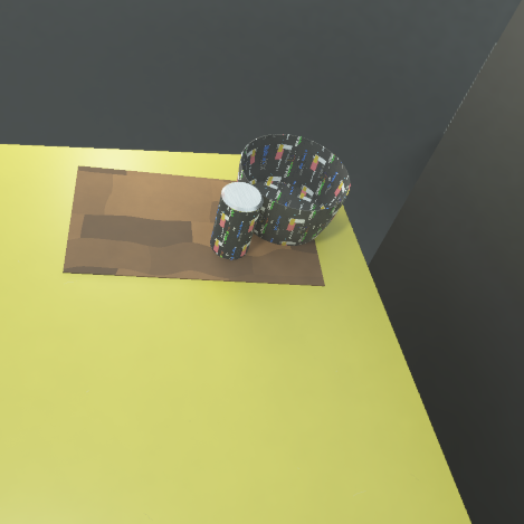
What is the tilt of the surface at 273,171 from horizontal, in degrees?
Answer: 76 deg
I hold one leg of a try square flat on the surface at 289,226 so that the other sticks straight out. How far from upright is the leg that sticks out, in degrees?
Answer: 83 deg
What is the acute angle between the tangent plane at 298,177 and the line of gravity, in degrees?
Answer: 14 deg
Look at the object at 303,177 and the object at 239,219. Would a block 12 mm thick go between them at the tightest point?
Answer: no
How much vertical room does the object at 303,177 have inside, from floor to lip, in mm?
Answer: 100 mm
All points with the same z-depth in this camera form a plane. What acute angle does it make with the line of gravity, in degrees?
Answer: 48 deg
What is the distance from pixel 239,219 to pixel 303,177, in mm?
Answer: 261 mm
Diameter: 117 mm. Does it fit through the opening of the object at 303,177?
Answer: yes
